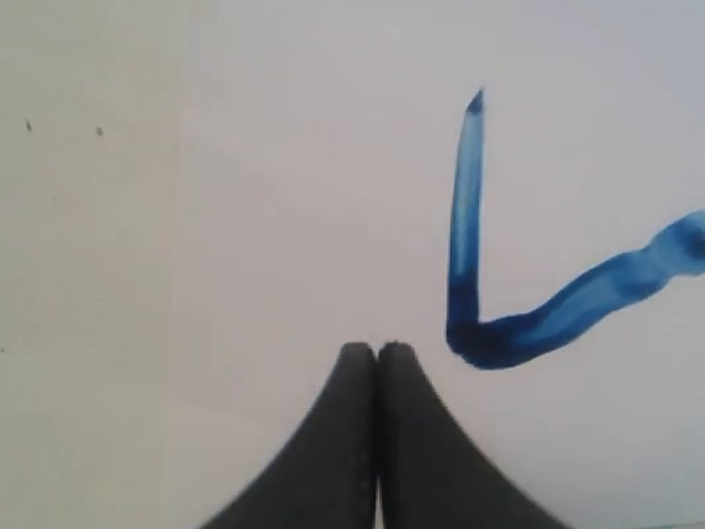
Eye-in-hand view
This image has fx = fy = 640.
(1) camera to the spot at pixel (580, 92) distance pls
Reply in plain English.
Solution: 26.2 cm, roughly.
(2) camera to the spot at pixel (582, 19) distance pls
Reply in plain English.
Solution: 27.4 cm, roughly.
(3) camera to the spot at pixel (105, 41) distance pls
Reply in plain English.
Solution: 24.6 cm, roughly.
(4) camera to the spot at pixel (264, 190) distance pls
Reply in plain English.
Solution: 23.5 cm, roughly.
